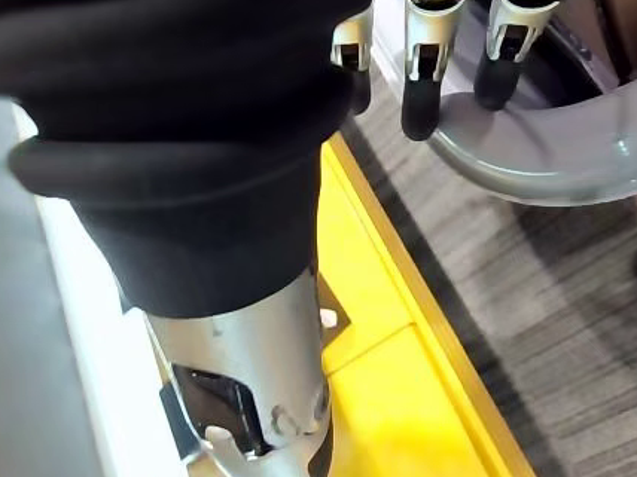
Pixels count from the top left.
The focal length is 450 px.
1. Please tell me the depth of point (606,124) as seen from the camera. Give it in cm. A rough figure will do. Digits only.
11
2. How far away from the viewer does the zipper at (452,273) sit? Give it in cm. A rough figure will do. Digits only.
can't see any zipper
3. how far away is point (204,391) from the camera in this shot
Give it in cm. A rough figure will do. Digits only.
9
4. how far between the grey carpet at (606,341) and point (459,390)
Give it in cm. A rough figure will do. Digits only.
21
